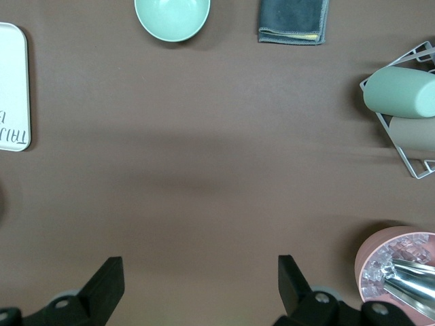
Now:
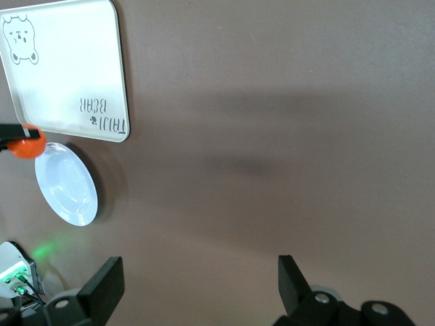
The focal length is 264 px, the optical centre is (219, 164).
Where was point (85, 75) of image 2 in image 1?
out of view
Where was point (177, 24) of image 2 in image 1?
[84, 59]
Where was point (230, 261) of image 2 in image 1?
[123, 253]
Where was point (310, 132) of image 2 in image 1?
[183, 146]
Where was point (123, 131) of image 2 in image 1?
[23, 141]
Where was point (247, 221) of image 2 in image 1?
[138, 216]
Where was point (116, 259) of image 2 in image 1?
on the gripper
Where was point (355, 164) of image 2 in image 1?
[211, 167]
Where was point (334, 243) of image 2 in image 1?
[201, 225]
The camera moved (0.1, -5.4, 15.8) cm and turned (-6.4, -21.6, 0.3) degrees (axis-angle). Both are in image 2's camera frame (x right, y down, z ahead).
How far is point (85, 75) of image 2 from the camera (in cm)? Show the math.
Match in image 1: out of view, so can't triangulate
Estimated depth ≈ 53.8 cm
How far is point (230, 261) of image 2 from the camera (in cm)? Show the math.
Match in image 1: (123, 253)
Lens distortion: small
With the camera's turn undone = (123, 253) rotated by (6.4, 21.6, -0.3) degrees = (228, 217)
Shift in y = 217 − 261 = -44 px
Pixels from centre = 217 − 164 = 53 px
Depth = (focal length × move down − pixels from centre × move ahead) / shift = (264 × (-5.4) − 53 × 15.8) / (-44) = (-1425.6 − 837.4) / (-44) = -2263 / (-44) = 51.4 cm
